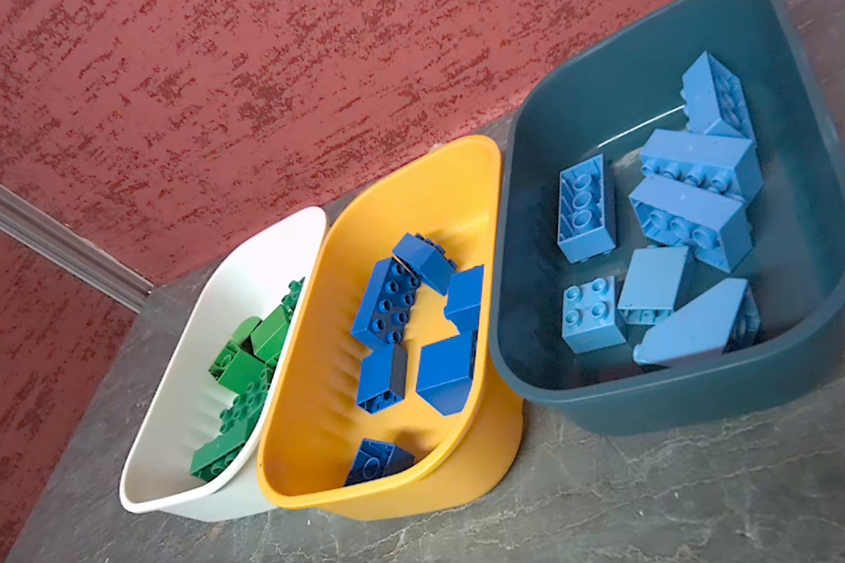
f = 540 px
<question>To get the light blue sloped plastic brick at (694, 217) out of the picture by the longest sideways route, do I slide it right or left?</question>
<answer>left</answer>
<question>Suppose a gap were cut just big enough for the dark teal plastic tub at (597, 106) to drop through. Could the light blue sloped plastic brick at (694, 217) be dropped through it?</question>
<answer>yes</answer>
